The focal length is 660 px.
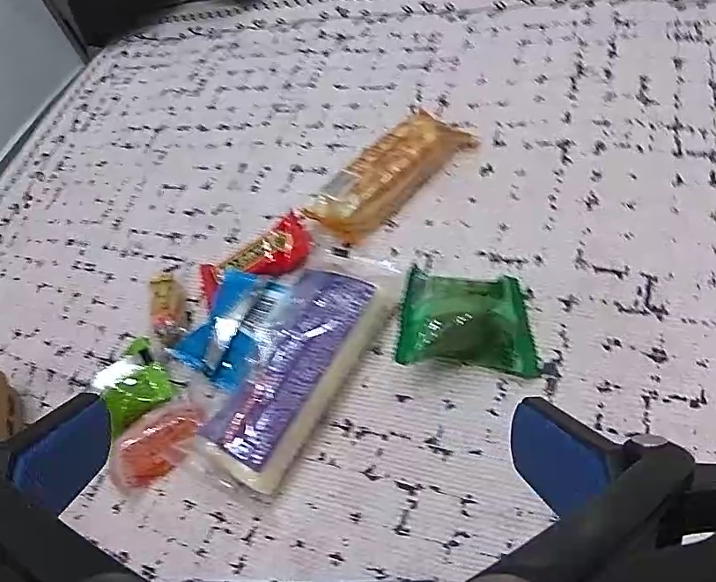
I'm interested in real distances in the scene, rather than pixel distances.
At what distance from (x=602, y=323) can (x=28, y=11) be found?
65.15 inches

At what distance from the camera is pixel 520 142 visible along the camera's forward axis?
0.358 m

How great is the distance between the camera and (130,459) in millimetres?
310

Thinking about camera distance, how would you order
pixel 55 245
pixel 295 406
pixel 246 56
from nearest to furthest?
1. pixel 295 406
2. pixel 55 245
3. pixel 246 56

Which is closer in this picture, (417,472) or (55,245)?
(417,472)

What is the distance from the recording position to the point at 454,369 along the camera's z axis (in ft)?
0.951

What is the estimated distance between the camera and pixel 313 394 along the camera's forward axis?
11.39 inches

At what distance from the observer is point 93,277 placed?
1.407 feet

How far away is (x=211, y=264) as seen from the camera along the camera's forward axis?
396 millimetres

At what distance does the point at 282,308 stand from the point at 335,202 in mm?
70

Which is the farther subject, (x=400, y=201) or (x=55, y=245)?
(x=55, y=245)

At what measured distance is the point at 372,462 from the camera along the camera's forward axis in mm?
277

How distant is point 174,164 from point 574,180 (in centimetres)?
28.8

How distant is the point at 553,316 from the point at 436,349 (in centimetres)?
5.8

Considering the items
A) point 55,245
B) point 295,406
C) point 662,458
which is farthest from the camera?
point 55,245

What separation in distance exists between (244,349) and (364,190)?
0.105m

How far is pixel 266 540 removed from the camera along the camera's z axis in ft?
0.891

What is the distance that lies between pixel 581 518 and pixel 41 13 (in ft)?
5.856

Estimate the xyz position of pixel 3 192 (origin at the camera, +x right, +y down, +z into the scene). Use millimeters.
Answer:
(-329, -88, 543)

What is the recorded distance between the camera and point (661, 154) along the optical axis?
31.7 centimetres

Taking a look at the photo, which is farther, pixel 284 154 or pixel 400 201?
pixel 284 154

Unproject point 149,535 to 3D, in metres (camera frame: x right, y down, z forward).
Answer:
(-0.100, 0.122, 0.295)

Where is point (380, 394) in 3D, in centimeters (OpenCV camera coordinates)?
(1.0, 4.7, 29.6)
